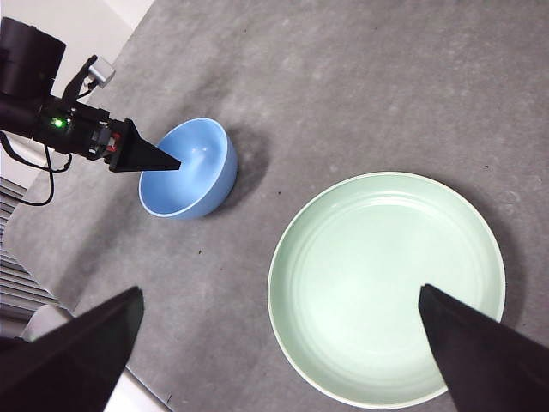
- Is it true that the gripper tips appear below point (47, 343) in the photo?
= no
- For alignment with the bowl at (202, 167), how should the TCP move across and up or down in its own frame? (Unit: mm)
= 106 left and 69 down
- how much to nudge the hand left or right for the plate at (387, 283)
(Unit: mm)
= 93 right
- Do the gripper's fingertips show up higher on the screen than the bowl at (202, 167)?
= no
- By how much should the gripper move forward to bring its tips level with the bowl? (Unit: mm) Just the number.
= 397
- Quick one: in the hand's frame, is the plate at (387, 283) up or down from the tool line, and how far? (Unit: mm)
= 116 down
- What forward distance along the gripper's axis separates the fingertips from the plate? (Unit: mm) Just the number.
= 189
